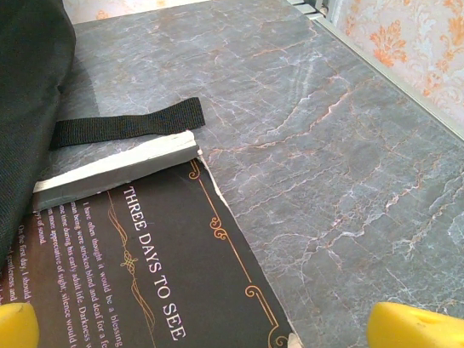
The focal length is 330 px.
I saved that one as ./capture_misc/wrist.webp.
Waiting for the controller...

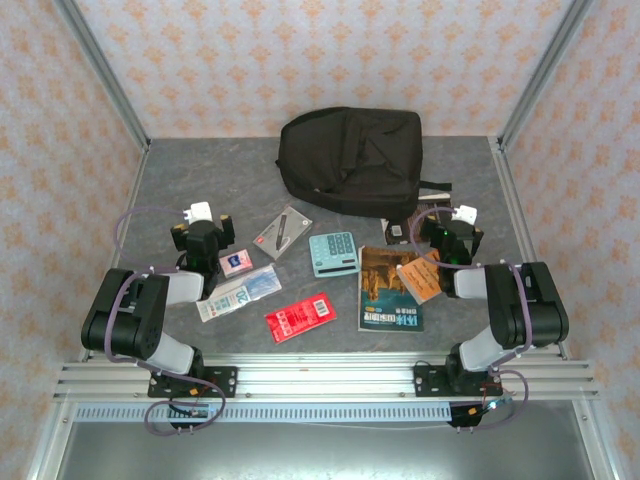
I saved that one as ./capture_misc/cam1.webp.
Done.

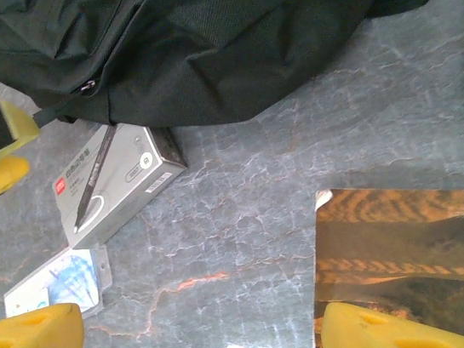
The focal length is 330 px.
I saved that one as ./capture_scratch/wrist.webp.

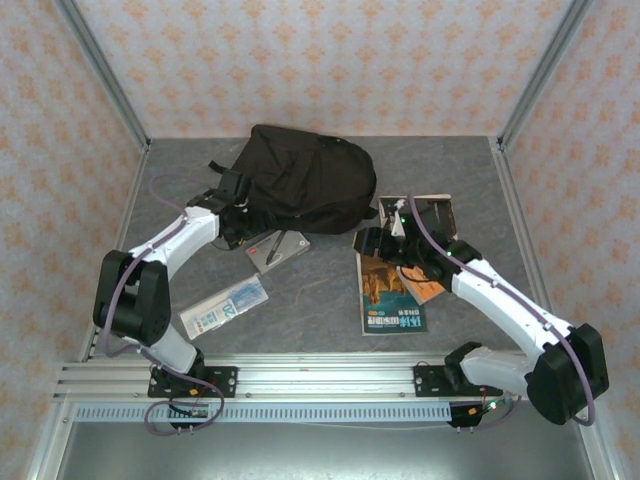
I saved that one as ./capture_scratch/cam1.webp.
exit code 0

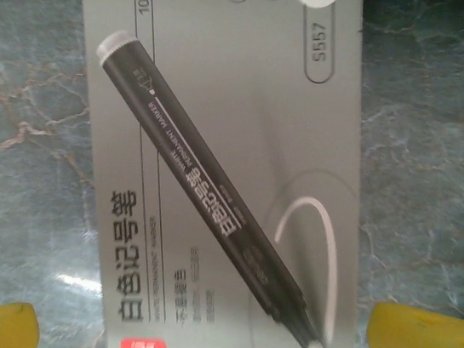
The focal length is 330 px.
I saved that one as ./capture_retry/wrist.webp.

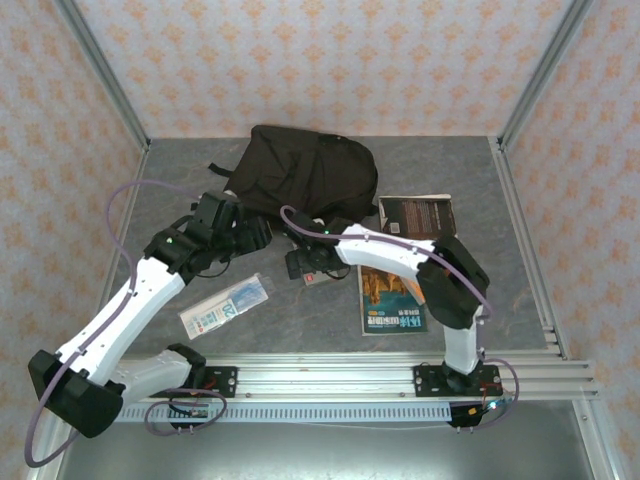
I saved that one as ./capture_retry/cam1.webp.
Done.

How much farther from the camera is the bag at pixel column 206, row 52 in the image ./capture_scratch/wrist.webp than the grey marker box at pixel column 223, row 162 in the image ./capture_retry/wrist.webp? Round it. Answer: 10 cm
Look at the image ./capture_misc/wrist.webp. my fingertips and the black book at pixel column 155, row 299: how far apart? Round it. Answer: 6 cm
